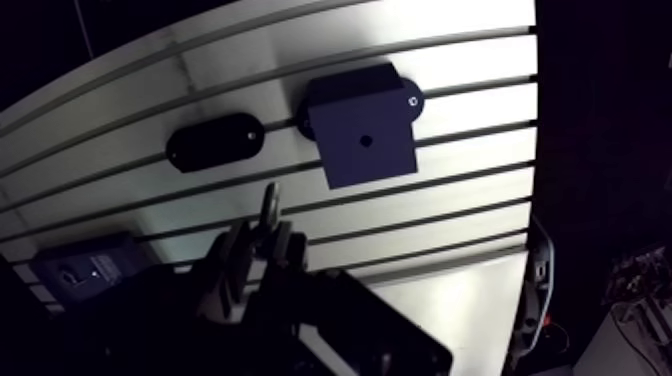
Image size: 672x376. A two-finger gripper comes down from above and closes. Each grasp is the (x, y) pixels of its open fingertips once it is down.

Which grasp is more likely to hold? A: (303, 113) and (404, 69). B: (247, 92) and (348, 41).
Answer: A

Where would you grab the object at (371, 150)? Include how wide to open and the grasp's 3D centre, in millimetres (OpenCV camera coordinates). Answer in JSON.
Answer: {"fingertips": [[309, 136], [414, 114]], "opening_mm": 90, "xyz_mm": [25, -61, 315]}

